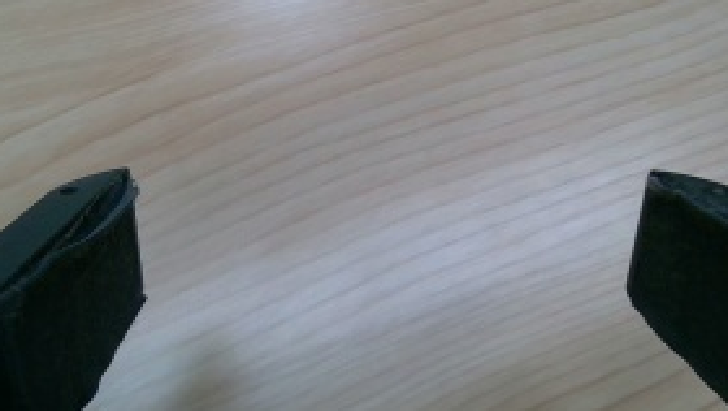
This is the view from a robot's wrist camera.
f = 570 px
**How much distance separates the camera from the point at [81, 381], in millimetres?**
72 mm.

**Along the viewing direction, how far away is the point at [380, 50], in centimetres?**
16.3 cm.

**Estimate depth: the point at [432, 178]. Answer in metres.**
0.144 m.

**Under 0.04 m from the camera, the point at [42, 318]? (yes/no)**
No.

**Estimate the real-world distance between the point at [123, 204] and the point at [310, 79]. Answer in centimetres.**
8.5 cm.

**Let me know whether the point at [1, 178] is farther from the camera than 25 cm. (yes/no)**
No.

